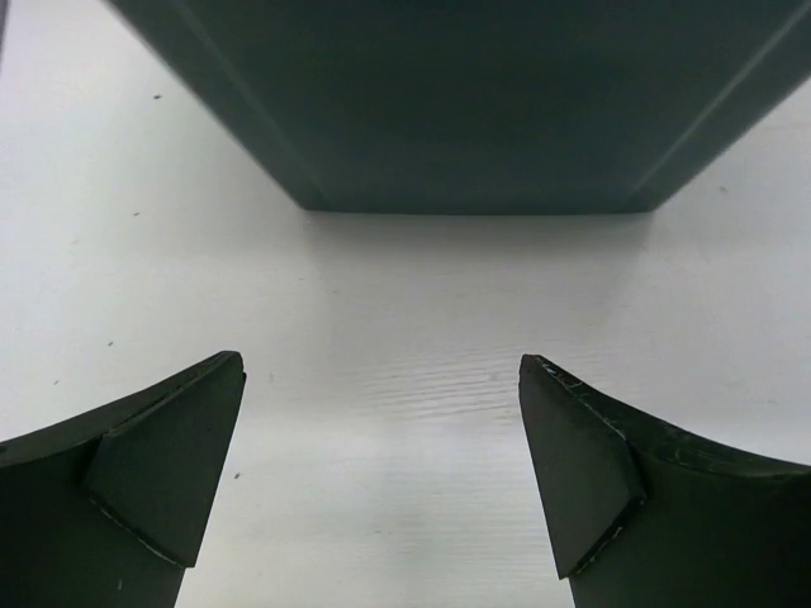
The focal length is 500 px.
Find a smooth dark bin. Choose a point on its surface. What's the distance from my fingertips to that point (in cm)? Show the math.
Where the fingertips would meet: pixel (377, 365), depth ≈ 14.9 cm
Smooth dark bin: pixel (382, 107), depth ≈ 22.1 cm
Ahead = object depth - fingertip depth = 22.1 - 14.9 = 7.2 cm
Right of the fingertips ≈ -0.1 cm
Down from the fingertips ≈ -10.7 cm
Total distance = √(ahead² + right² + down²) = √(7.2² + (-0.1)² + (-10.7)²) = 12.9 cm
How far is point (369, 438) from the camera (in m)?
0.328
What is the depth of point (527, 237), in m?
0.346
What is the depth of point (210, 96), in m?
0.223
